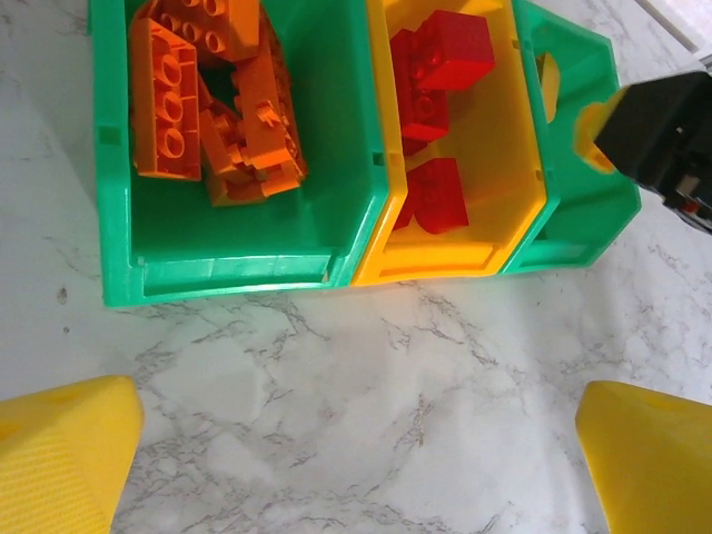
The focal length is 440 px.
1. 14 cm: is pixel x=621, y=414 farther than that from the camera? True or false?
False
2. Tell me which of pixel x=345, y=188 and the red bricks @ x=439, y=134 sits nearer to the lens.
Pixel x=345, y=188
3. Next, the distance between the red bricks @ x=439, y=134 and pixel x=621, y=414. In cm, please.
Around 22.7 cm
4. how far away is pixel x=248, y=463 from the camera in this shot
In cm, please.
Around 23.2 cm
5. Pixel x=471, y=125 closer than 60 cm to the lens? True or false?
True
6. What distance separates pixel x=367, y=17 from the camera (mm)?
Around 217 mm
